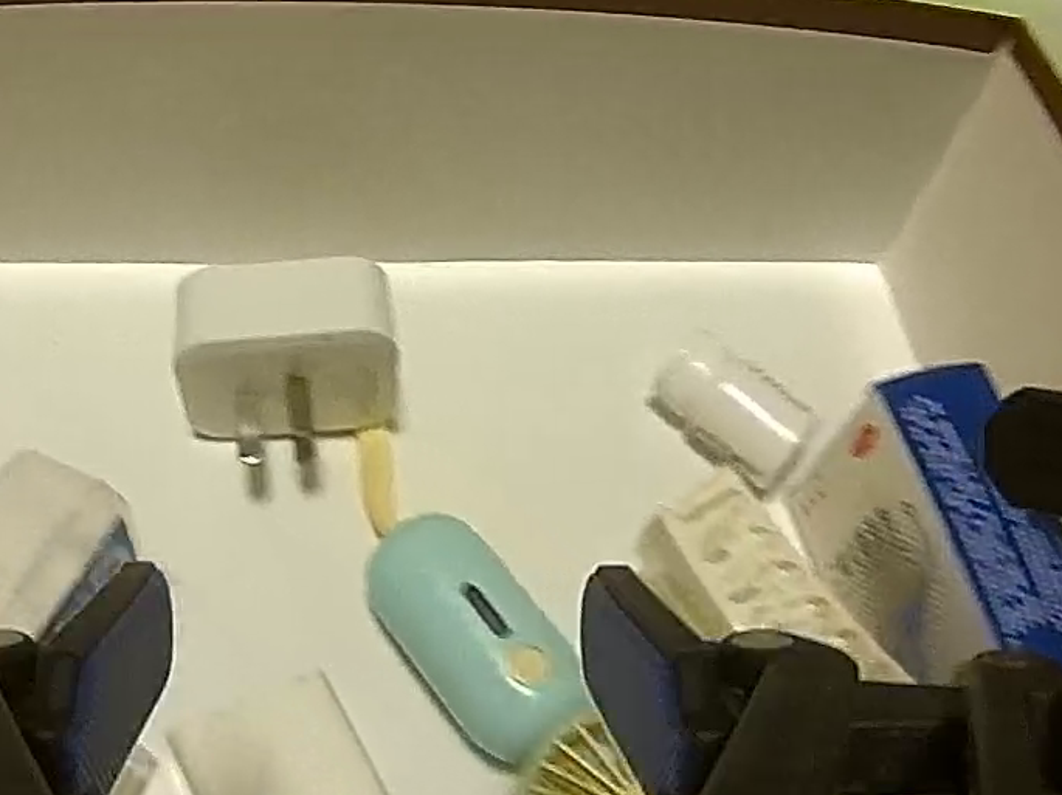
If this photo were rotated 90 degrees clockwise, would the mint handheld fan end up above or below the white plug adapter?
below
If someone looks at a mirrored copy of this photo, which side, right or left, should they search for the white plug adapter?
right
